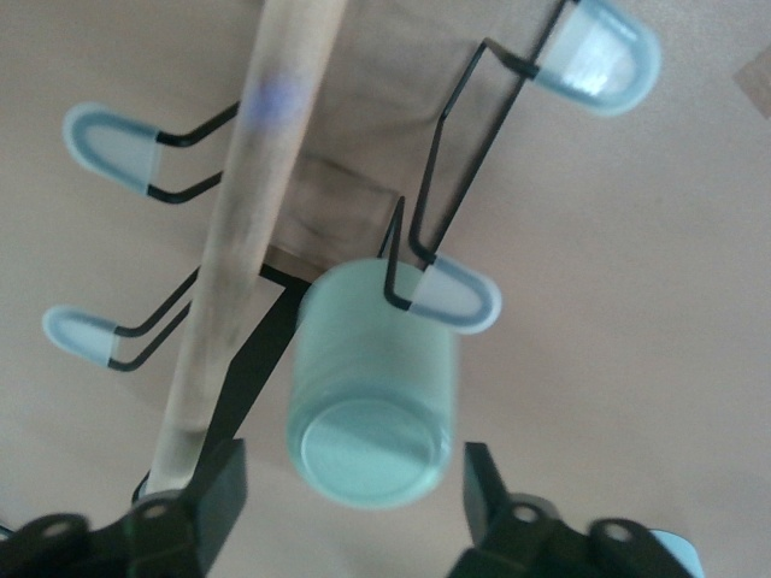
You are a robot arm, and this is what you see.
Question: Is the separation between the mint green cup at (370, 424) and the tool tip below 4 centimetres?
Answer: Yes

